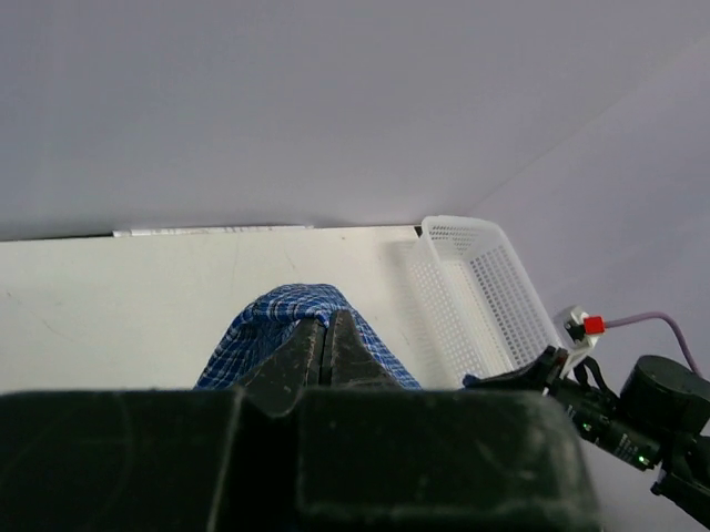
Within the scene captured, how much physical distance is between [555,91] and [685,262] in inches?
14.38

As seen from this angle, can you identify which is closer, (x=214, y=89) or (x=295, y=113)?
(x=214, y=89)

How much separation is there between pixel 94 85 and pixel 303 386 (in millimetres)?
375

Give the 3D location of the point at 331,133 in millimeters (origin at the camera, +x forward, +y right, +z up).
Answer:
(535, -19, 168)

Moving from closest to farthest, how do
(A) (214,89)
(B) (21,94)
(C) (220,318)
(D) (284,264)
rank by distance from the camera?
(B) (21,94) → (A) (214,89) → (C) (220,318) → (D) (284,264)

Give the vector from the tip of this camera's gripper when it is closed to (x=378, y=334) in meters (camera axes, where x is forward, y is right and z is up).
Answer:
(0.570, 0.058, -0.089)

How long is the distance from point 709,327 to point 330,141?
0.685 m

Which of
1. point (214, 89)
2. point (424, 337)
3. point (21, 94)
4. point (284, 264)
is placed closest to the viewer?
point (21, 94)

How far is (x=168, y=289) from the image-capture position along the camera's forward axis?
0.552 metres

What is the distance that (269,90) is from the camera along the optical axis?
16.93 inches

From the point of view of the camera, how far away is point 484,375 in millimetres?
679

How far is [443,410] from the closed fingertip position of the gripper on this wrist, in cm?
11.6

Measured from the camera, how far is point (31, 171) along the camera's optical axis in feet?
1.345

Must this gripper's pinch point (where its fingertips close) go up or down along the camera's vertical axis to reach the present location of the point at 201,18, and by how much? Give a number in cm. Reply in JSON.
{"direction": "up", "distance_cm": 21.1}

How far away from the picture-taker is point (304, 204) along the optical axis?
674mm

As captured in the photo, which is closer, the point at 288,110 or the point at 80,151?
the point at 80,151

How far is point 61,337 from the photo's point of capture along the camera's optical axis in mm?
460

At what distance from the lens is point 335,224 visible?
30.98 inches

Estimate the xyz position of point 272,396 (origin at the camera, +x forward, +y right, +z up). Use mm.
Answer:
(77, -13, -22)

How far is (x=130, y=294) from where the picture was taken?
522 millimetres

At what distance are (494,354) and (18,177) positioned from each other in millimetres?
796

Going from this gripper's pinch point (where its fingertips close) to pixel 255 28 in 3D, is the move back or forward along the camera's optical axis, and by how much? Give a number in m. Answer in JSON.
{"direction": "forward", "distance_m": 0.208}

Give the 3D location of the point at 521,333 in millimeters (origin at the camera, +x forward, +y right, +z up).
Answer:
(880, 355, -128)

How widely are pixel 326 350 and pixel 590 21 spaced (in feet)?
1.995

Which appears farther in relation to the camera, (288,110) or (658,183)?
(658,183)

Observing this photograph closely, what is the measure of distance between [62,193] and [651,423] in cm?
65.8

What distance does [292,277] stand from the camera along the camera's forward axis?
674 millimetres
